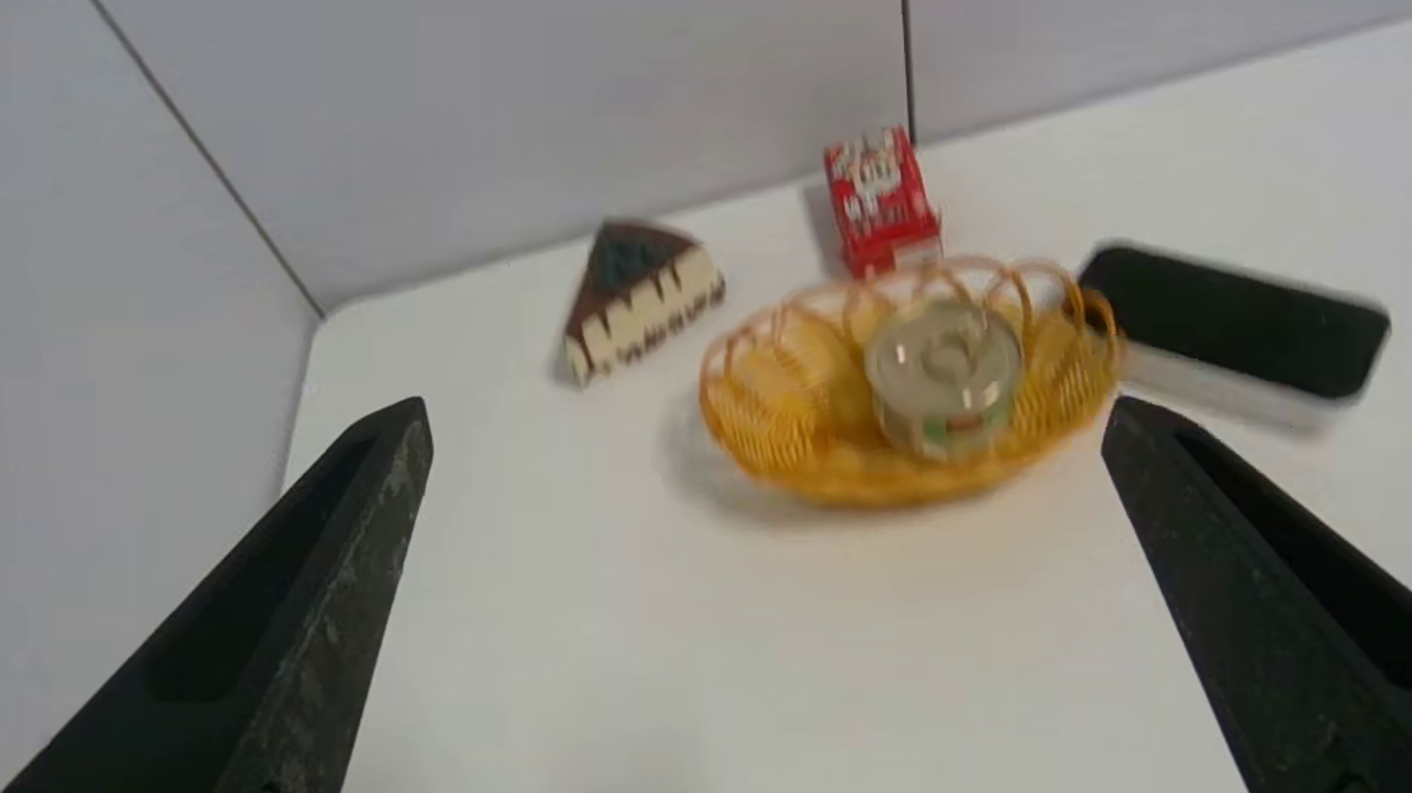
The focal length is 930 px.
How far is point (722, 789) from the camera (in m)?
0.364
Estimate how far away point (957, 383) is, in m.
0.388
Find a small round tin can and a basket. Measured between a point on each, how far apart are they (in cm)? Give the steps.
Small round tin can: at (944, 357), depth ≈ 39.7 cm
Basket: at (785, 390), depth ≈ 43.6 cm
Offset in the image plane ≈ 6.6 cm
Depth offset = 43.6 − 39.7 = 3.9 cm
Distance = √(offset in the image plane² + depth offset²) = √(6.6² + 3.9²) = 7.7 cm
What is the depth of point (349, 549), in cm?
9.3
